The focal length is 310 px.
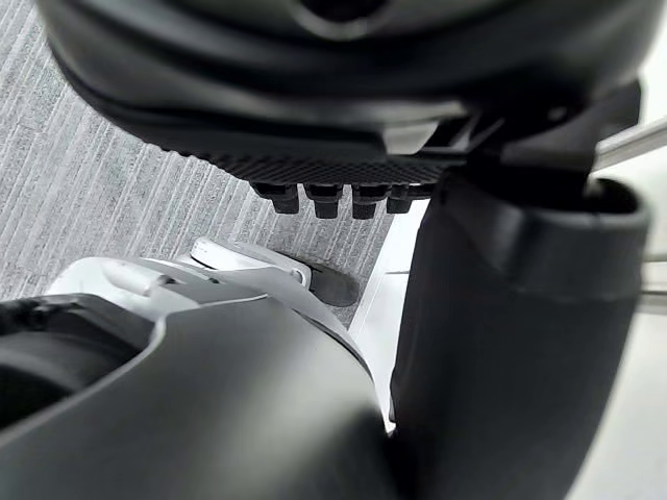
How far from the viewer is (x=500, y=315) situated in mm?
52

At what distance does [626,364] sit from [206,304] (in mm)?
169

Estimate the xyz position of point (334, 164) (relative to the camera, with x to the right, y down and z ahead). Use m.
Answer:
(-0.003, -0.024, 0.073)

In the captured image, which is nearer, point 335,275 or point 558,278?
point 558,278

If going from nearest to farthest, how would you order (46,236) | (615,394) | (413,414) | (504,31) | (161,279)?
(504,31)
(413,414)
(161,279)
(615,394)
(46,236)

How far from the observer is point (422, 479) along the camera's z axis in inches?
2.69

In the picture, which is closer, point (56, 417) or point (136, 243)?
point (56, 417)

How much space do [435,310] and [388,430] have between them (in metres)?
0.045

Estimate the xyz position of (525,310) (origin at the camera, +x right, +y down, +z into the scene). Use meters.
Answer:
(0.029, 0.007, 0.050)

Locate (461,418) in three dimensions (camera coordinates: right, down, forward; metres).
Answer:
(0.022, 0.029, 0.060)

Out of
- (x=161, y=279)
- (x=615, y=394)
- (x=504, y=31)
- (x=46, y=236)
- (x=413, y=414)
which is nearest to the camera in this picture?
(x=504, y=31)

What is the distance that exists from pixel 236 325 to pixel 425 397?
0.153 ft

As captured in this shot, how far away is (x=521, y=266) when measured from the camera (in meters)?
0.049

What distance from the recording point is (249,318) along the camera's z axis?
8.1 cm

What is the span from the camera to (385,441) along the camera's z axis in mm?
78

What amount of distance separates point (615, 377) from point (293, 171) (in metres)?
0.079

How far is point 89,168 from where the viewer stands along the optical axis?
0.564 meters

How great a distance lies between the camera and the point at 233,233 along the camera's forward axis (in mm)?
594

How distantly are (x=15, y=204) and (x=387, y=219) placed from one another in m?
0.689

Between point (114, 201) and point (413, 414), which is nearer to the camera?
point (413, 414)

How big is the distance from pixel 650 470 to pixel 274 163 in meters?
0.169

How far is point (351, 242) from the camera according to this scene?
62.2 centimetres

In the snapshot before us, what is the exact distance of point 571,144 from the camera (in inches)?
2.11
